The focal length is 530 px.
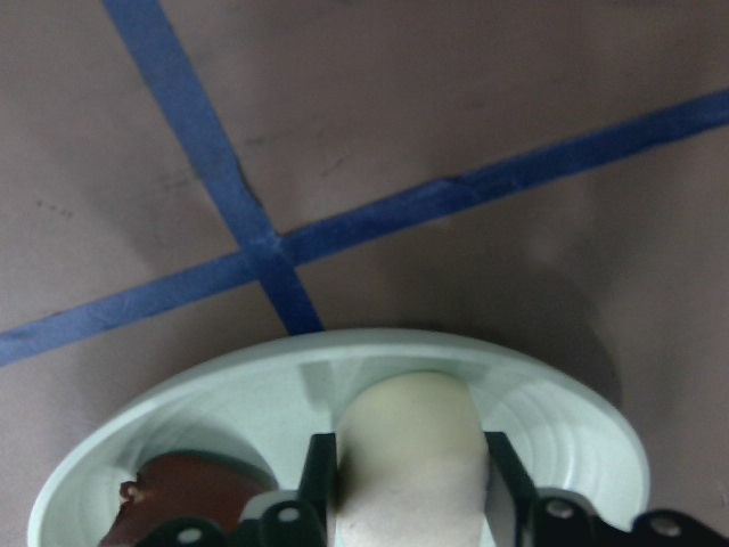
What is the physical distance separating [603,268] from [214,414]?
0.395 feet

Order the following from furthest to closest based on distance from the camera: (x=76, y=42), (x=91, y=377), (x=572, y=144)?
(x=91, y=377), (x=572, y=144), (x=76, y=42)

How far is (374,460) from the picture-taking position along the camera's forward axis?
0.446ft

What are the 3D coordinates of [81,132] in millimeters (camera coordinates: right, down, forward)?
(-61, -30, 112)

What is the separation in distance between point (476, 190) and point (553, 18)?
4.0 centimetres

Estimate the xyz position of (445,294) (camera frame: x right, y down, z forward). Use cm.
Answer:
(2.1, 0.6, 14.7)

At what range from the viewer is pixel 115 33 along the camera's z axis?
0.101 metres

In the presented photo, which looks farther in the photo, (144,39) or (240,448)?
(240,448)

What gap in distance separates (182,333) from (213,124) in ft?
0.197

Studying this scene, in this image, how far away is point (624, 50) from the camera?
4.48 inches

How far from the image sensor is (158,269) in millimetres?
133

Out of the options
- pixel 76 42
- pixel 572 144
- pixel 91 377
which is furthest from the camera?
pixel 91 377

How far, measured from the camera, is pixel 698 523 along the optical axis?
0.333 feet

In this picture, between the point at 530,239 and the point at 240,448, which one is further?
the point at 240,448

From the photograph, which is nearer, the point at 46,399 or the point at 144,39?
the point at 144,39

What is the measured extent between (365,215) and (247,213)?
28mm

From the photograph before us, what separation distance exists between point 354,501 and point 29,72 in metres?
0.122

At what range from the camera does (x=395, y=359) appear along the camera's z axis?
0.151m

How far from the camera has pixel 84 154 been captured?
11.4 cm

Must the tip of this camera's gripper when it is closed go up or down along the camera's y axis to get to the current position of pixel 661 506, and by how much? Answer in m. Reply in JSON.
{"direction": "down", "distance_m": 0.044}

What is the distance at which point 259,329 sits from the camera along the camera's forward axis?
147 mm

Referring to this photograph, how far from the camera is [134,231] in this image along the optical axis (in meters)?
0.126

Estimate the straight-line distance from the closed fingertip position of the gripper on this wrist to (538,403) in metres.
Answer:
0.046

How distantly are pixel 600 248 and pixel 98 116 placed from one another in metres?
0.128

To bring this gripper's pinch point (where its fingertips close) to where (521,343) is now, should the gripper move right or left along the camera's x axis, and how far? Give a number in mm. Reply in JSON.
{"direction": "right", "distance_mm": 35}

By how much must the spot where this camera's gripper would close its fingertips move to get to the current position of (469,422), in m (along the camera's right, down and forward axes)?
(0.016, -0.018, -0.016)

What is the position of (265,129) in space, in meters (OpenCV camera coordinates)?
(-0.023, -0.031, 0.115)
